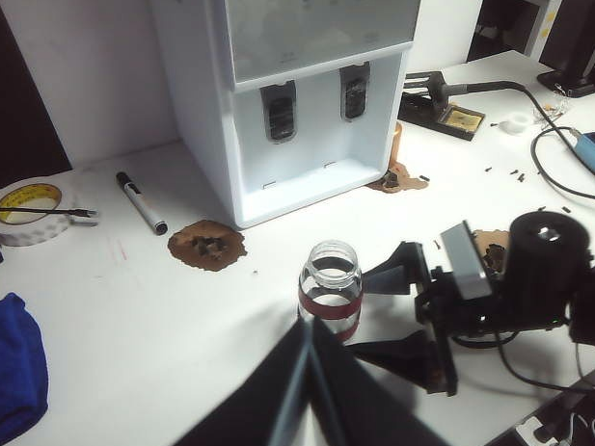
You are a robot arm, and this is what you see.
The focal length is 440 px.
### Can you tell me whether the gray-black baffle at (354, 91) or the spot at pixel (530, 431) is closer to the camera?
the gray-black baffle at (354, 91)

### Can you tell me whether the spot at pixel (503, 77) or the spot at pixel (434, 373) is closer to the camera?
the spot at pixel (434, 373)

### Can you tell me whether the spot at pixel (259, 339) or the spot at pixel (60, 237) is closer to the camera?
the spot at pixel (259, 339)

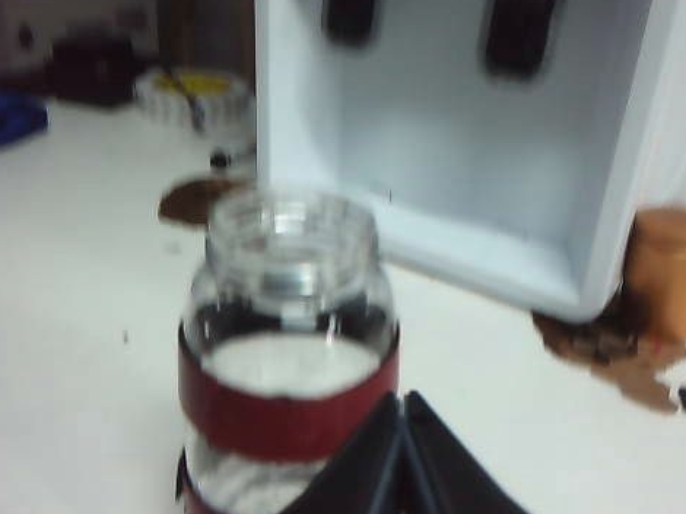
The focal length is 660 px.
### Can you tell me whether the bottle at (286, 324) or the copper cylinder at (673, 269) is closer to the camera?
the bottle

### Can you tell me whether the spot at pixel (194, 302) or the spot at pixel (152, 336) is closer to the camera?
the spot at pixel (194, 302)

### Can you tell me whether the spot at pixel (231, 427) or the spot at pixel (231, 60) is closer to the camera?
the spot at pixel (231, 427)

